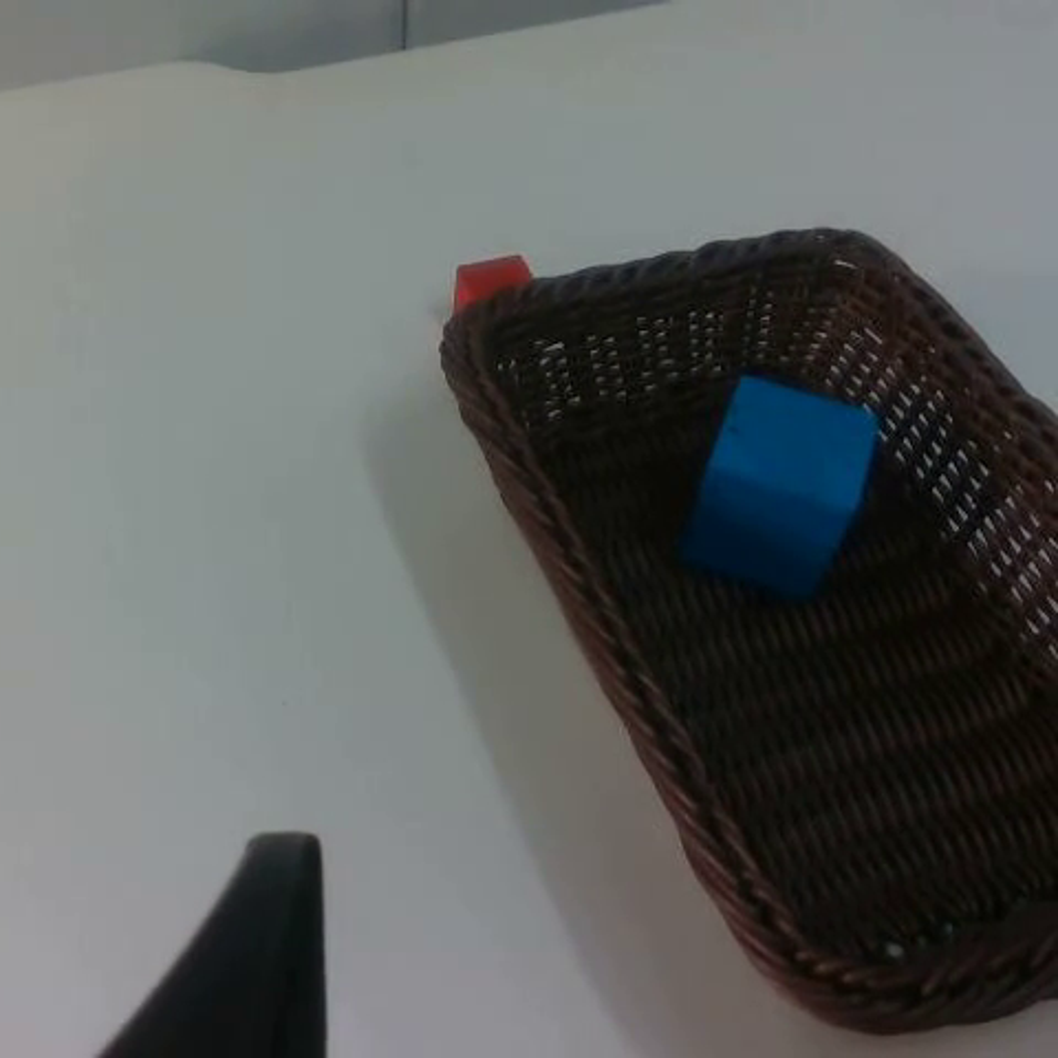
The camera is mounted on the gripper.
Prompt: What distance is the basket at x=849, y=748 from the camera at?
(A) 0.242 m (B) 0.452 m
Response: (B) 0.452 m

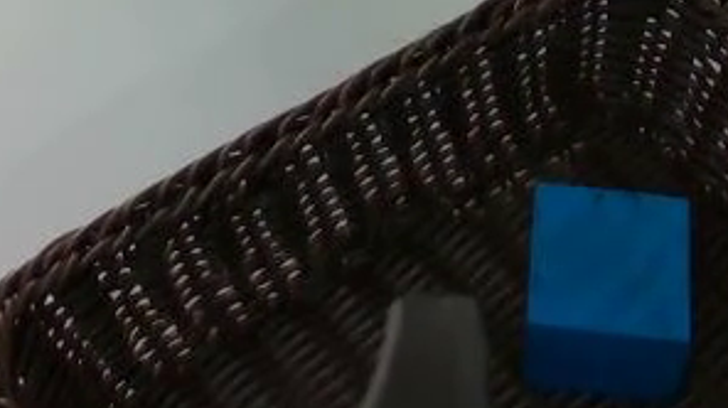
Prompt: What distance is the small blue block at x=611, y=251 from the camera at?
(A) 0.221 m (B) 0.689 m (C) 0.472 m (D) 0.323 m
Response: (C) 0.472 m

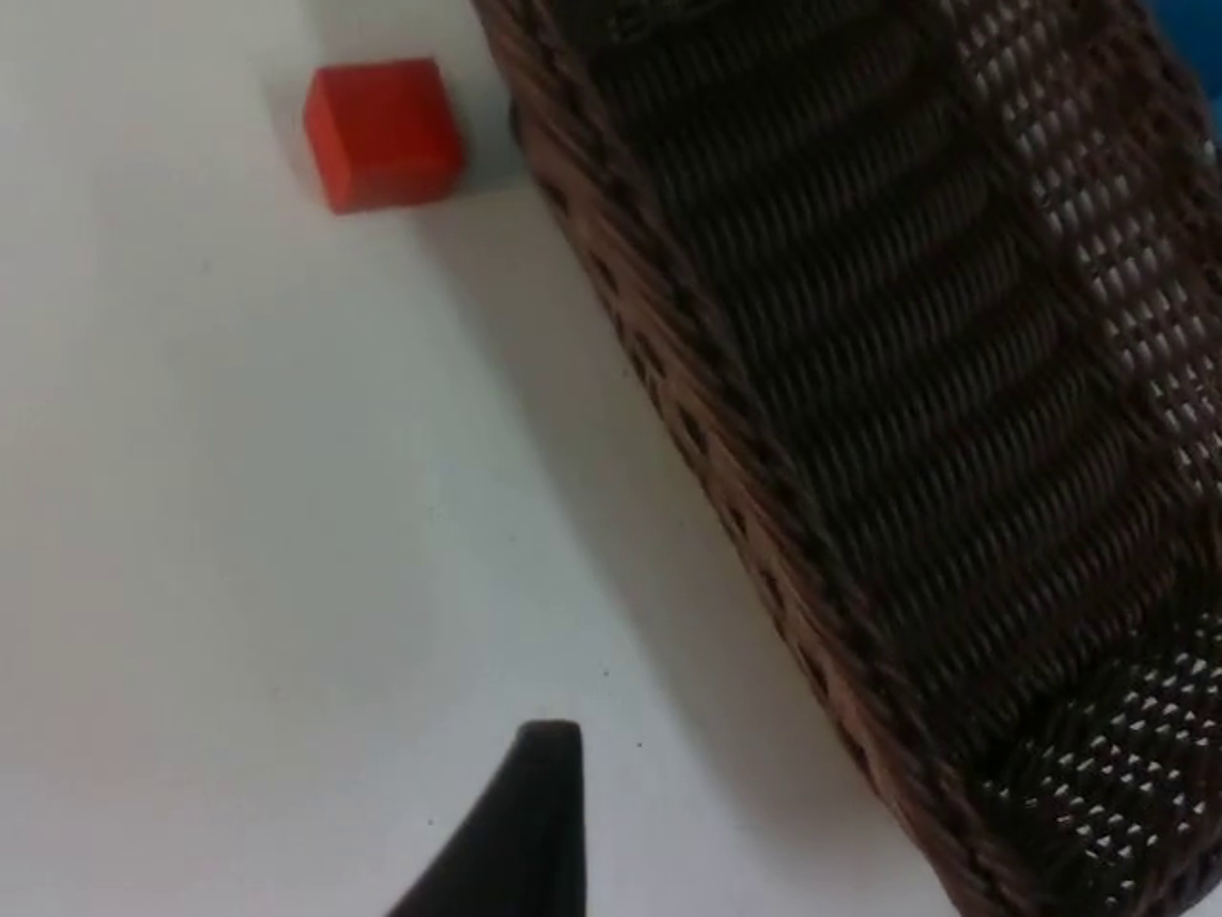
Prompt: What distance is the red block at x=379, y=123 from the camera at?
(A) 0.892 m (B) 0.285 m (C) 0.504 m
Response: (B) 0.285 m

